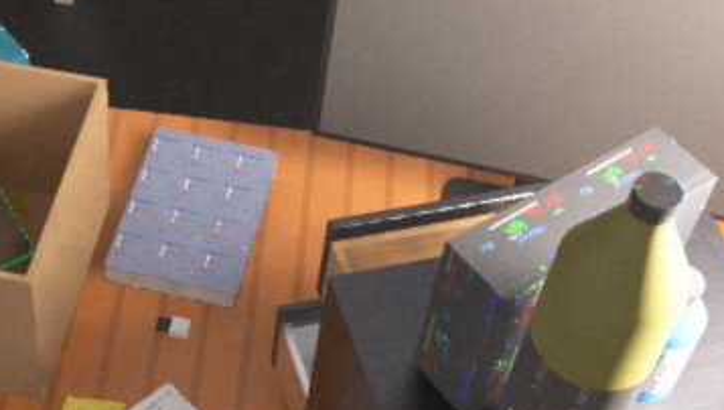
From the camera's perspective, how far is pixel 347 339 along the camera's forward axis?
1128 millimetres

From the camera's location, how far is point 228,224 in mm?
1653

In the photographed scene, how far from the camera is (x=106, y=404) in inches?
57.78

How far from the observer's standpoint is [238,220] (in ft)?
5.442

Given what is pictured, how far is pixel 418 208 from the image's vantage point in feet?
4.077

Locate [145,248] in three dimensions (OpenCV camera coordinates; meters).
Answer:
(-0.263, 0.053, 1.611)

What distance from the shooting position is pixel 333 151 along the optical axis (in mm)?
1796

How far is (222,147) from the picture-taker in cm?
173.5

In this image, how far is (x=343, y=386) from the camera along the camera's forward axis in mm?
1164

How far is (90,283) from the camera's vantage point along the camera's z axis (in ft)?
5.264
